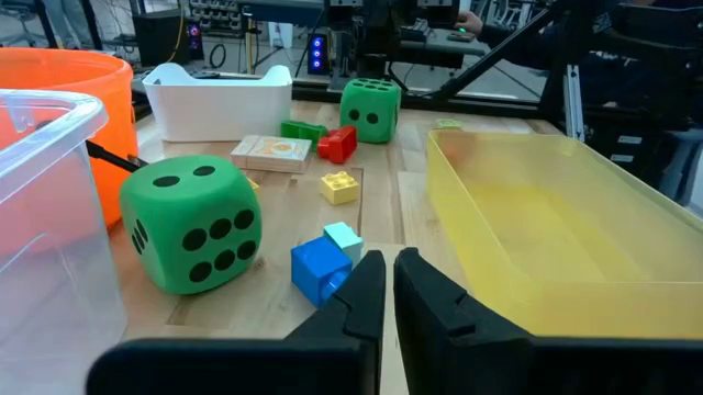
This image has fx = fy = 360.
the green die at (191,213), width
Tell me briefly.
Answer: Around 94 millimetres across.
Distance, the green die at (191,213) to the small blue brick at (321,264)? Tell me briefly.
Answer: Roughly 96 millimetres.
